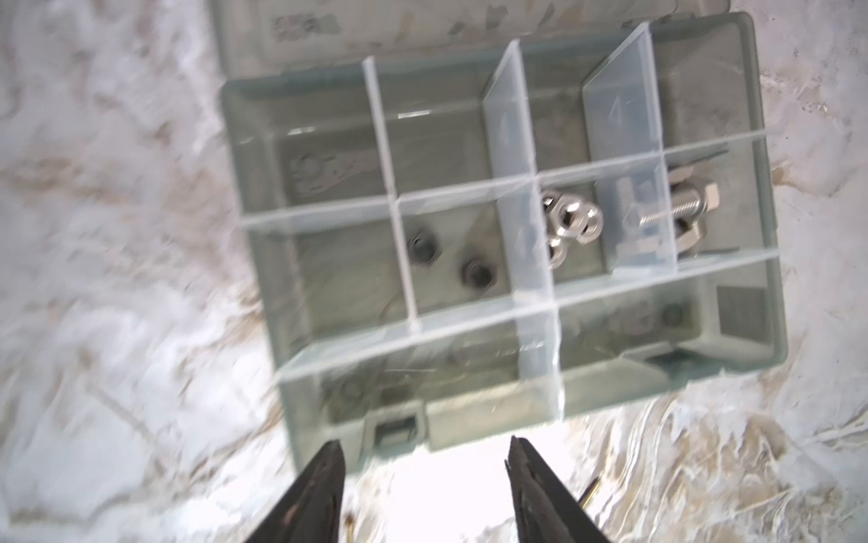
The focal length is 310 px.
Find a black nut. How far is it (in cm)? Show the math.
Pixel: (477, 272)
Edges: (462, 267), (495, 281)
Apparent size = √((495 - 462)² + (281 - 267)²) = 36 px
Actual size ≈ 2.5 cm
Depth = focal length × actual size / apparent size = 310 × 2.5 / 36 = 21.5 cm
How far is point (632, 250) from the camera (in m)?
0.19
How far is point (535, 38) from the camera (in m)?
0.21
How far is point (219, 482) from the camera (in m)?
0.20
